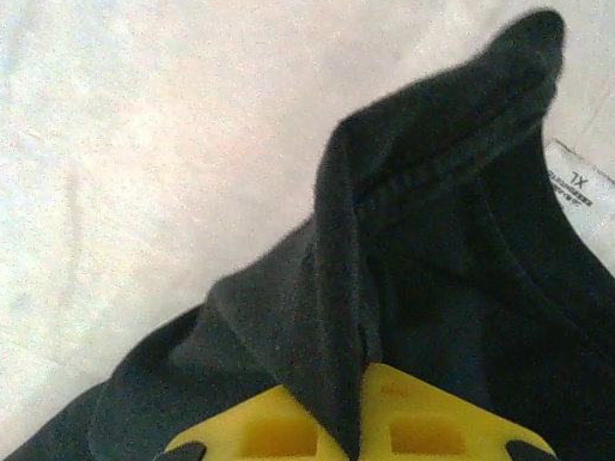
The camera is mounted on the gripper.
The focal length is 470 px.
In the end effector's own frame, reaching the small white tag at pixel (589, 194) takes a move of 7.8 centimetres to the right, 1.1 centimetres up and 7.2 centimetres forward.
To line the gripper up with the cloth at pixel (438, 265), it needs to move 3.1 centimetres to the right.
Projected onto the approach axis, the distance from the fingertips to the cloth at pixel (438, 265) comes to 7.3 centimetres.
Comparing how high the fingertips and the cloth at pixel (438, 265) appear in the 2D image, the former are lower.
